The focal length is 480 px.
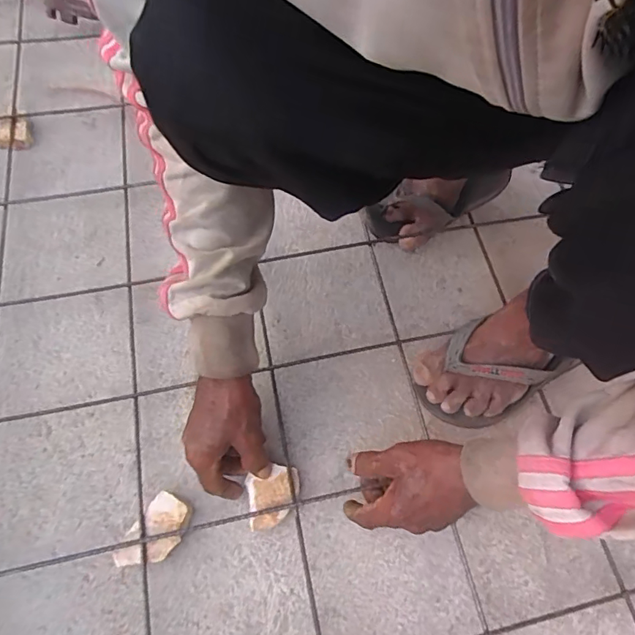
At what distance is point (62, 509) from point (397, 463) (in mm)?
353

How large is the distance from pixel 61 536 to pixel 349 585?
0.961ft

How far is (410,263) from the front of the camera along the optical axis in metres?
0.631

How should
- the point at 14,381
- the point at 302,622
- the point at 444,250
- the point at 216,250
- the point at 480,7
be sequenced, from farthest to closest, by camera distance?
1. the point at 444,250
2. the point at 14,381
3. the point at 302,622
4. the point at 216,250
5. the point at 480,7

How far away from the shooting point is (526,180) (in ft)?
2.194

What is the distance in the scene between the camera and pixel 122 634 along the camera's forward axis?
45.1 centimetres

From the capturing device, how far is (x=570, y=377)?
1.754ft

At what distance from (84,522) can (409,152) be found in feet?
1.540

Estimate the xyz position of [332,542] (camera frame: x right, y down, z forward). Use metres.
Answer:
(0.016, 0.231, 0.483)

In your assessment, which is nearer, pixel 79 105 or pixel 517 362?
pixel 517 362

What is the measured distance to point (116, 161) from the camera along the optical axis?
2.308ft

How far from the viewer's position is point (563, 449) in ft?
0.995

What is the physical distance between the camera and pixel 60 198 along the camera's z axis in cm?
66.9

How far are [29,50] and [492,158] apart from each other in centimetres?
76.4

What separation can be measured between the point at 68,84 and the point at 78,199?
9.45 inches

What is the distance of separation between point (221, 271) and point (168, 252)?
262 millimetres

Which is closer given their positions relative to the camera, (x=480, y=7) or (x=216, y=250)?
(x=480, y=7)

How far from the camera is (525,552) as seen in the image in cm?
47.8

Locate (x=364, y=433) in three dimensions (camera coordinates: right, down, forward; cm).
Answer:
(5.3, 13.1, 53.0)

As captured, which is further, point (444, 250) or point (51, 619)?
point (444, 250)

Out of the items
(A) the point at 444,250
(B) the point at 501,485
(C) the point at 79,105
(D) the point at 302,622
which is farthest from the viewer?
(C) the point at 79,105

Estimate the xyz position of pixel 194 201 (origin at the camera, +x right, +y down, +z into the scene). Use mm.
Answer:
(-98, -93, 391)

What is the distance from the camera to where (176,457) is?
1.720 ft
